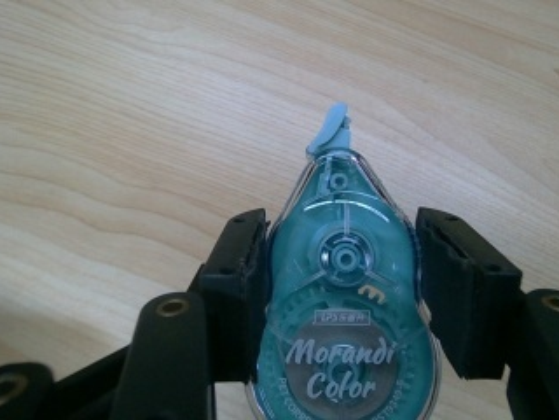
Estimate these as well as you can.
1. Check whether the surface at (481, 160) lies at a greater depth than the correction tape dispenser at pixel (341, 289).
Yes
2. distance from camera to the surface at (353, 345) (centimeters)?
8.0 centimeters
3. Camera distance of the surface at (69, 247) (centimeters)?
20.8 centimeters
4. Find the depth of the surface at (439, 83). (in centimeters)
20.6 centimeters
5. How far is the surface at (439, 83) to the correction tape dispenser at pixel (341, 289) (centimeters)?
17.0 centimeters
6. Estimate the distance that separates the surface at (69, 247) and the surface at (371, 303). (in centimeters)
18.2 centimeters
